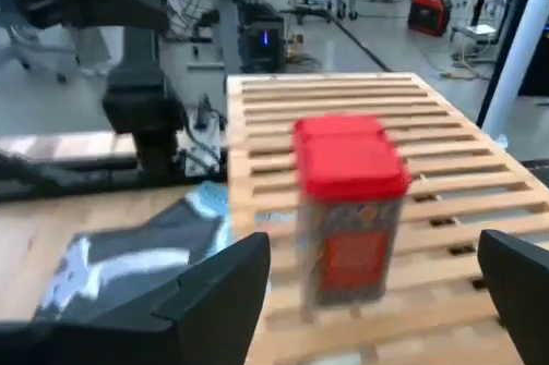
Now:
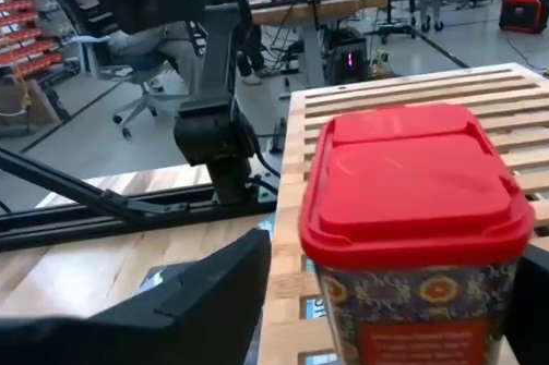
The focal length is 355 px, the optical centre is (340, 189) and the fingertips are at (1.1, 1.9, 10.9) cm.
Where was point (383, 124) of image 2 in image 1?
[332, 127]
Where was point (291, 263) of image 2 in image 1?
[247, 218]
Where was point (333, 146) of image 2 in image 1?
[305, 139]
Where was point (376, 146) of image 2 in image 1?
[330, 141]
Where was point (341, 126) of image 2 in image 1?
[307, 127]
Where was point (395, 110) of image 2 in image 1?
[337, 118]
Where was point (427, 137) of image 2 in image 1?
[357, 137]
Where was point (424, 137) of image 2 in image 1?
[355, 137]
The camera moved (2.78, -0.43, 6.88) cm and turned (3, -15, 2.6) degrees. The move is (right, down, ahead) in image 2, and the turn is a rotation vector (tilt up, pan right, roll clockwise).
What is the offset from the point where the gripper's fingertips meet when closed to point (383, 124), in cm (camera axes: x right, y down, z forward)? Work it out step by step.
In image 1: (332, 127)
Lens distortion: small
Without the rotation = (332, 127) rotated by (-3, 15, -2.6) degrees = (424, 143)
Shift in x = 424 - 383 = 41 px
Pixels from centre = 424 - 340 = 84 px
Depth = (focal length × move right - pixels from centre × move ahead) / shift = (355 × 2.78 - 84 × 6.88) / 41 = (986.9 - 577.92) / 41 = 408.98 / 41 = 10.0 cm
Right of the camera = (x - centre x) × depth / focal length = (383 - 340) × 10.0 / 355 = 1.2 cm
Down from the camera = (y - centre y) × depth / focal length = (124 - 189) × 10.0 / 355 = -1.8 cm
From the fingertips = (right, down, depth) - fingertips = (1.2, -1.8, 10.0) - (1.1, 1.9, 10.9) = (0.1, -3.7, -0.9) cm
Would the fingertips close on that exact spot? no
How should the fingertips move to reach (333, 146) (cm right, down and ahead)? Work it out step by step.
In image 1: (305, 139)
Lens distortion: small
Without the rotation = (305, 139) rotated by (-3, 15, -2.6) degrees = (397, 157)
Shift in x = 397 - 333 = 64 px
Pixels from centre = 397 - 340 = 57 px
Depth = (focal length × move right - pixels from centre × move ahead) / shift = (355 × 2.78 - 57 × 6.88) / 64 = (986.9 - 392.16) / 64 = 594.74 / 64 = 9.3 cm
Right of the camera = (x - centre x) × depth / focal length = (333 - 340) × 9.3 / 355 = -0.2 cm
Down from the camera = (y - centre y) × depth / focal length = (146 - 189) × 9.3 / 355 = -1.1 cm
From the fingertips = (right, down, depth) - fingertips = (-0.2, -1.1, 9.3) - (1.1, 1.9, 10.9) = (-1.3, -3.0, -1.6) cm
Would the fingertips close on that exact spot? no
